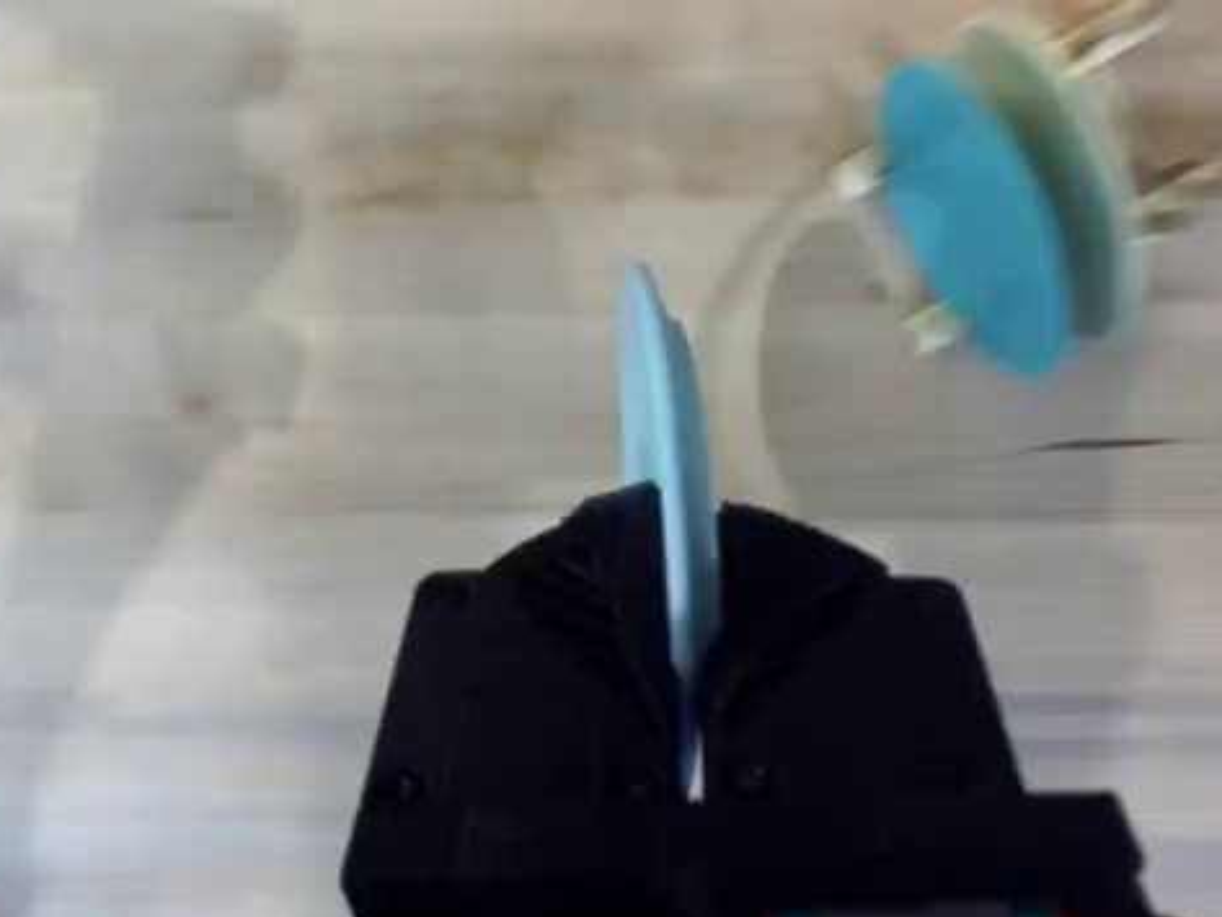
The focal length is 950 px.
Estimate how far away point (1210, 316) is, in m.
0.376
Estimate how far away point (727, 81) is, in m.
0.382
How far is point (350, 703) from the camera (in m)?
0.456
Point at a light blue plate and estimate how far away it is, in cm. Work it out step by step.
Location: (967, 207)
Endpoints: (889, 69), (1056, 364)
Size in pixels = √((1056 − 889)² + (364 − 69)²) = 339 px
Physical size ≈ 11.1 cm
Depth = focal length × physical size ÷ size in pixels = 950 × 11.1 ÷ 339 = 31.1 cm
